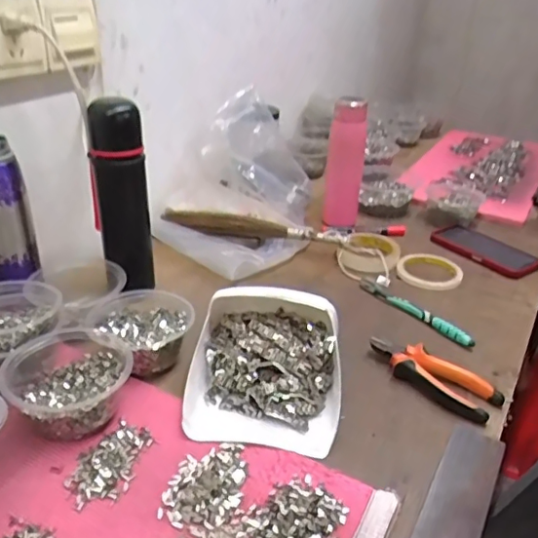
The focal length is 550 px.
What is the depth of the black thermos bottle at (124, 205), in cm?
68.3
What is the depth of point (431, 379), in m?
0.595
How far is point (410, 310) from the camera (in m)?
0.729
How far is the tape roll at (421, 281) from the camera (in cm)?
84.4
